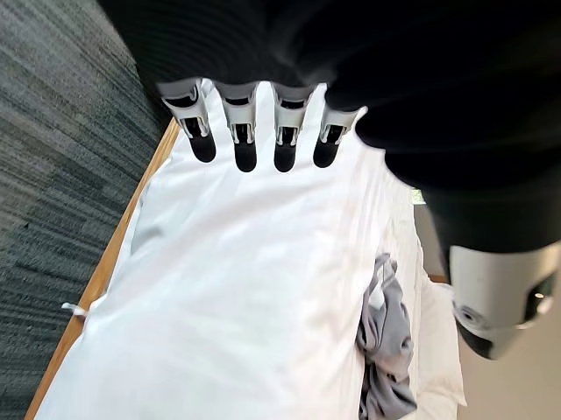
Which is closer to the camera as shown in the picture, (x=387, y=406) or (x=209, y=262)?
(x=209, y=262)

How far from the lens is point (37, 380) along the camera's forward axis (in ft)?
1.754

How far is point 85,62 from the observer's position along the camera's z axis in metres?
0.607

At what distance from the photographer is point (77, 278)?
602 mm

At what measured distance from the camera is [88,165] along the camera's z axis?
61.9 centimetres

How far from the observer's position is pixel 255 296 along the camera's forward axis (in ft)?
0.754

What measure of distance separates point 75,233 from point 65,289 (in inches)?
4.75

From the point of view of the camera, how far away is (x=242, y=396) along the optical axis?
20.0cm

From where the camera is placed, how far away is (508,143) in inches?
2.32

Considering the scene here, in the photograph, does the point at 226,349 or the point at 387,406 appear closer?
the point at 226,349

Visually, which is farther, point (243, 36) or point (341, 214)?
point (341, 214)

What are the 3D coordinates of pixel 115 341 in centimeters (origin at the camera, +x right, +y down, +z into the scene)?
(-14.9, 10.2, 23.8)

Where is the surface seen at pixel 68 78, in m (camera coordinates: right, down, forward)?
(-0.464, -0.313, 0.579)

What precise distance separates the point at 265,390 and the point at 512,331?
16.2 cm

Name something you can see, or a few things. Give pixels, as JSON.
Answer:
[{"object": "grey garment", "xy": [386, 342]}]

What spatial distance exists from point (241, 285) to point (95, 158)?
1.966ft

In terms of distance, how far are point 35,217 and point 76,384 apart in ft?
1.514

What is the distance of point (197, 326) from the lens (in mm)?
227
